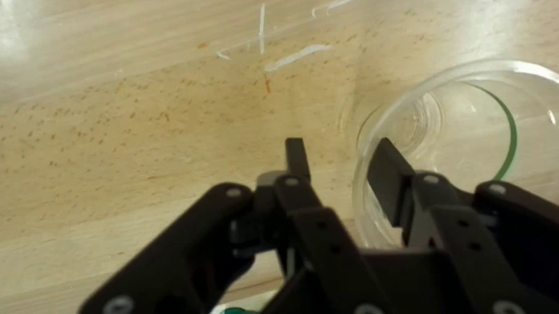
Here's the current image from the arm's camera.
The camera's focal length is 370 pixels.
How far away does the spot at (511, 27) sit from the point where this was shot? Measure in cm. 21.7 cm
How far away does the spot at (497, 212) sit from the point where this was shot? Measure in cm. 11.3 cm
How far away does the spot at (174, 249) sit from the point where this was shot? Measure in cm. 9.1 cm
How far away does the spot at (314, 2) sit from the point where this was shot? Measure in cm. 21.5 cm
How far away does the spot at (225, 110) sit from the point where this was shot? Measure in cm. 23.1 cm
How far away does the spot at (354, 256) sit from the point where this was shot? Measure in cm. 8.3 cm
